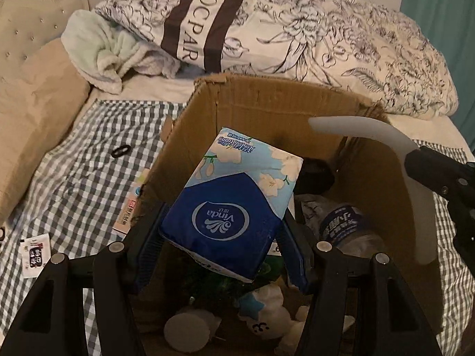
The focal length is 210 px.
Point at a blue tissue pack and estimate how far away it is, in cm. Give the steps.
Location: (226, 215)
Endpoints: (188, 180), (279, 225)
Apparent size = √((279 − 188)² + (225 − 180)²) = 102 px
Actual size ≈ 4.9 cm
Distance = focal length × actual size ÷ apparent size = 210 × 4.9 ÷ 102 = 10.1 cm
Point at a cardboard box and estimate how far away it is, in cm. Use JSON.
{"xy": [272, 110], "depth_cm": 25.3}
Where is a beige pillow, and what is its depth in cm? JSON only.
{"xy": [46, 73], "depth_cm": 36.3}
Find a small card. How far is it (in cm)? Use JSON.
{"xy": [123, 223], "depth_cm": 25.5}
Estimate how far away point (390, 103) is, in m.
0.396
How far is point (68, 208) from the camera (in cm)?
25.6
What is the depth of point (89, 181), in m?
0.297
